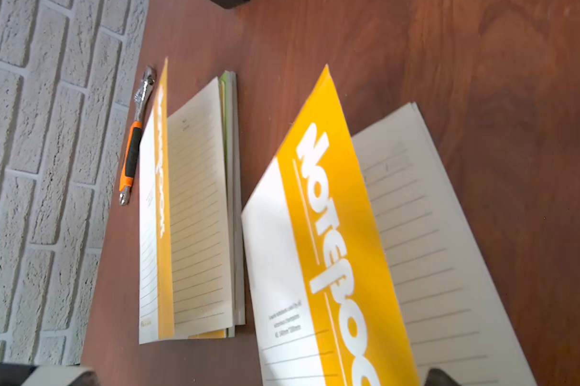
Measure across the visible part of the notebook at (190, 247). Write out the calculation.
Real size ≈ 20.2 cm
Edges: (189, 100), (191, 338)
Size in pixels = √((191 − 189)² + (338 − 100)²) = 238 px
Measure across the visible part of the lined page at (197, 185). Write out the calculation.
Real size ≈ 19.7 cm
Edges: (193, 97), (204, 332)
Size in pixels = √((204 − 193)² + (332 − 97)²) = 235 px
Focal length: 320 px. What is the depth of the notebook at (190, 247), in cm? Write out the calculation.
Distance = focal length × real size / size in pixels = 320 × 20.2 / 238 = 27.2 cm
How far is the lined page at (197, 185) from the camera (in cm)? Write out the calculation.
Distance = focal length × real size / size in pixels = 320 × 19.7 / 235 = 26.8 cm
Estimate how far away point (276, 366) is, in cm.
19.6
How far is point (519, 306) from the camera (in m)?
0.119
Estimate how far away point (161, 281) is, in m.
0.250
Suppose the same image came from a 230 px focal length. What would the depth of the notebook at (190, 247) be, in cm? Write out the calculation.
Distance = focal length × real size / size in pixels = 230 × 20.2 / 238 = 19.5 cm
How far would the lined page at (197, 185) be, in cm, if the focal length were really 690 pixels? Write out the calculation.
Distance = focal length × real size / size in pixels = 690 × 19.7 / 235 = 57.8 cm
